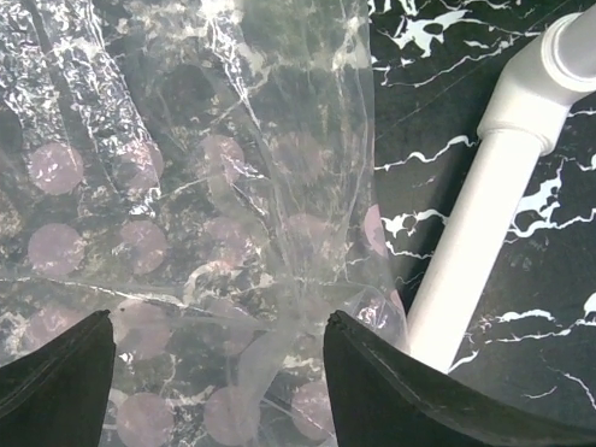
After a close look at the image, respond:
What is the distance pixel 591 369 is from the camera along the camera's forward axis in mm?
271

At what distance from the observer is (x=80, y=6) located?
0.261 metres

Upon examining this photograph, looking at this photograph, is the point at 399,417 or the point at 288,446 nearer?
the point at 399,417

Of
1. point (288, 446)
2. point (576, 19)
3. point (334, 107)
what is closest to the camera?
point (576, 19)

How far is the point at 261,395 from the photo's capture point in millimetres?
248

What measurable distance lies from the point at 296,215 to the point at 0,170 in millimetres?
150

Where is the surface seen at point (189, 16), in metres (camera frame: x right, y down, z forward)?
(-0.056, -0.106, 0.268)

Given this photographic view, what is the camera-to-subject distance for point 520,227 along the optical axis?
27.5 cm

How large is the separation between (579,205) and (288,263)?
0.148 m

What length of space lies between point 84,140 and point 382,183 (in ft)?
0.493

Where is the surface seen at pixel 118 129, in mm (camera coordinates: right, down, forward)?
(-90, -47, 255)

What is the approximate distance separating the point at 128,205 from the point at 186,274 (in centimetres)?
4.5

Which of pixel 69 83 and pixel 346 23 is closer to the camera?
pixel 69 83

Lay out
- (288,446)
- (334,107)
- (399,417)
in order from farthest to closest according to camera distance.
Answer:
(334,107), (288,446), (399,417)

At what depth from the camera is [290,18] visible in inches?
10.78

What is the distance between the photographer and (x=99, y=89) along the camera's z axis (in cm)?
25.7

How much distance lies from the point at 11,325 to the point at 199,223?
10.5cm

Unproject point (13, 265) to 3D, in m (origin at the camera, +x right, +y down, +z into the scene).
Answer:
(-0.139, 0.020, 0.238)

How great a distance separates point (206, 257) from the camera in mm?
253

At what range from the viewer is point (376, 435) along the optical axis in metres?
0.099

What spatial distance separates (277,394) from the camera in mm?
249

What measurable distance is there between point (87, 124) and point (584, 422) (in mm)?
284
